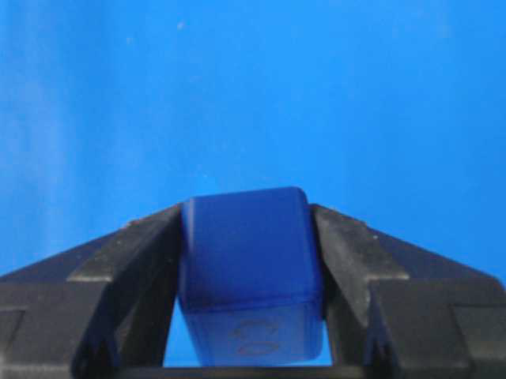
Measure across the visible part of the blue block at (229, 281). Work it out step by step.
Real size: about 3.6 cm
Edge pixels: (178, 287), (320, 272)
Size in pixels = sqrt((320 - 178)^2 + (287 - 272)^2) = 143 px
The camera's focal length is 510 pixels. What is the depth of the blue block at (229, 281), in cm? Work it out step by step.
Distance from the camera = focal length * real size / size in pixels = 510 * 3.6 / 143 = 12.8 cm
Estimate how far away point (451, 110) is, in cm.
29.0
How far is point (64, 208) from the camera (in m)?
0.279
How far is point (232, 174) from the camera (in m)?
0.282
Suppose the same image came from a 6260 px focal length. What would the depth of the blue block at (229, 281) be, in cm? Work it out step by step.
Distance from the camera = focal length * real size / size in pixels = 6260 * 3.6 / 143 = 157.6 cm
